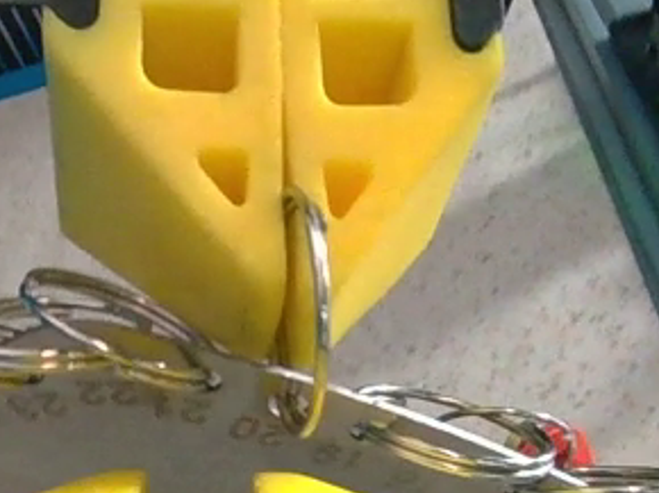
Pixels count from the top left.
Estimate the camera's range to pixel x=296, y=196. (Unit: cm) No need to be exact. 9
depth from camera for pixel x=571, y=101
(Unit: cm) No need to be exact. 49
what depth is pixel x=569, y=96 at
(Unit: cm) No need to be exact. 49
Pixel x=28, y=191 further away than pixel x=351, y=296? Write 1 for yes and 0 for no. 1
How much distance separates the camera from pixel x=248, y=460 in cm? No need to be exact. 11
